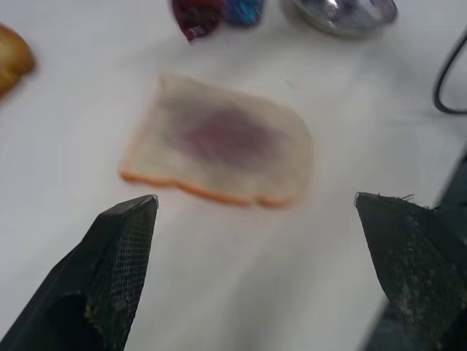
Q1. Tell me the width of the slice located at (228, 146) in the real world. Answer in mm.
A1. 128 millimeters

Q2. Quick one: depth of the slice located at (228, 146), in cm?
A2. 21.5 centimeters

